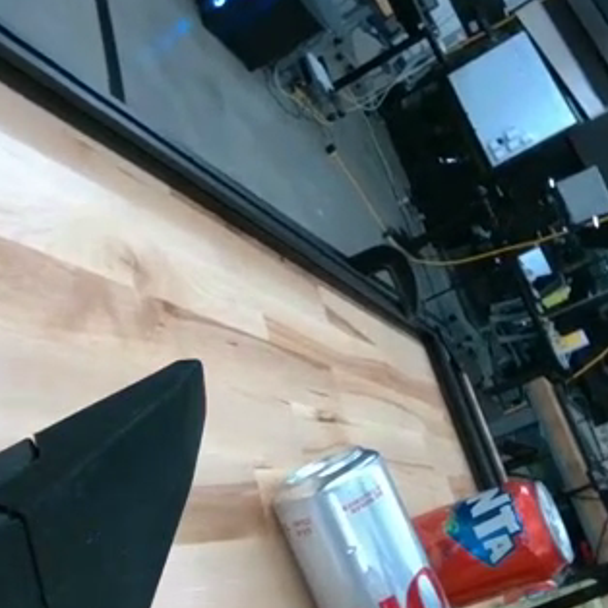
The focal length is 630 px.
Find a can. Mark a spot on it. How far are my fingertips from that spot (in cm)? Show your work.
Where the fingertips would meet: at (412, 389), depth ~ 11.0 cm
Can: at (372, 581), depth ~ 32.1 cm
Ahead = object depth - fingertip depth = 32.1 - 11.0 = 21.1 cm
Right of the fingertips ~ -0.1 cm
Down from the fingertips ~ 13.6 cm
Distance = sqrt(ahead**2 + right**2 + down**2) = sqrt(21.1**2 + (-0.1)**2 + 13.6**2) = 25.1 cm
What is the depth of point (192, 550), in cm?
27.8
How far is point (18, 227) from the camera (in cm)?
26.7
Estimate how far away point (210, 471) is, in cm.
31.7
